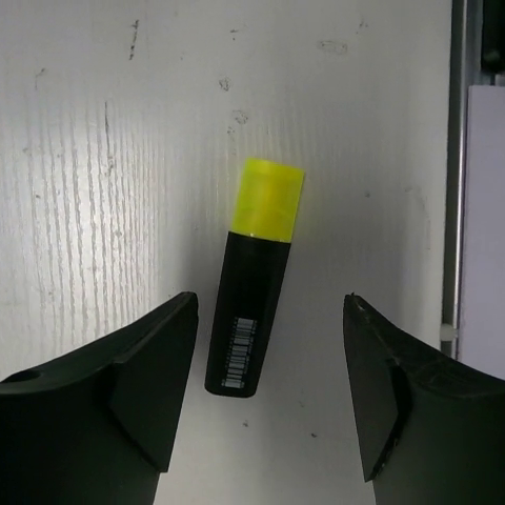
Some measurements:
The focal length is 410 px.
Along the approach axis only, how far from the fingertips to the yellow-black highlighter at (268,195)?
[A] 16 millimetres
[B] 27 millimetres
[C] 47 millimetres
C
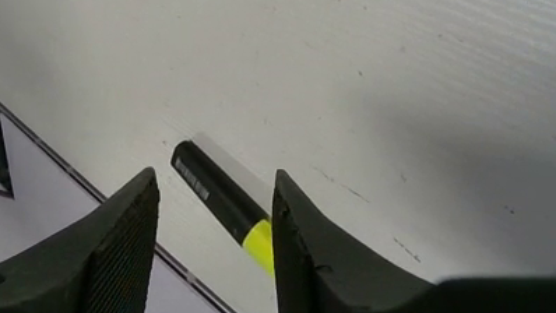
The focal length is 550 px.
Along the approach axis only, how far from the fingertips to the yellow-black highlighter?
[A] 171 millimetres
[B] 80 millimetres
B
